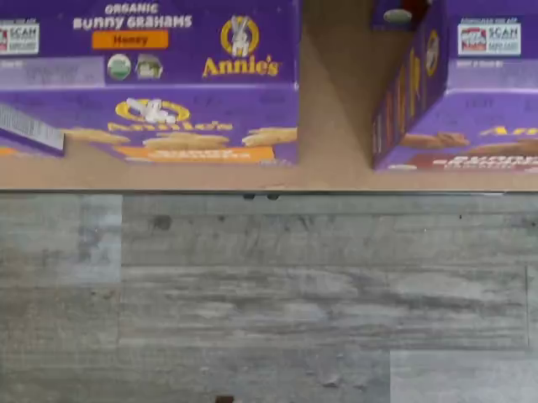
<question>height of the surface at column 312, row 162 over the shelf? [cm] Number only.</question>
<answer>0.0</answer>
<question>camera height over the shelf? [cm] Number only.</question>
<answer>40.8</answer>
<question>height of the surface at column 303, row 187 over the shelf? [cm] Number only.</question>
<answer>0.0</answer>
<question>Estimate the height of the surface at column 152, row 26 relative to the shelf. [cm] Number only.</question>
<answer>20.0</answer>
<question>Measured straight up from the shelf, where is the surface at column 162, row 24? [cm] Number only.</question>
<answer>20.0</answer>
